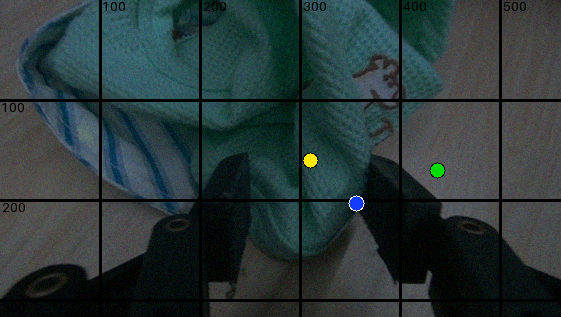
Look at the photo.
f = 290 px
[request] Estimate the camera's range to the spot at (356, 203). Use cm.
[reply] approximately 9.2 centimetres
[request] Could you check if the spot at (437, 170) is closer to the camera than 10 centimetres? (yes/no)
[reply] no
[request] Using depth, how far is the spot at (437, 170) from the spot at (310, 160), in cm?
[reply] approximately 7.4 centimetres
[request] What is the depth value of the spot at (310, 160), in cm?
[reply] approximately 8.9 centimetres
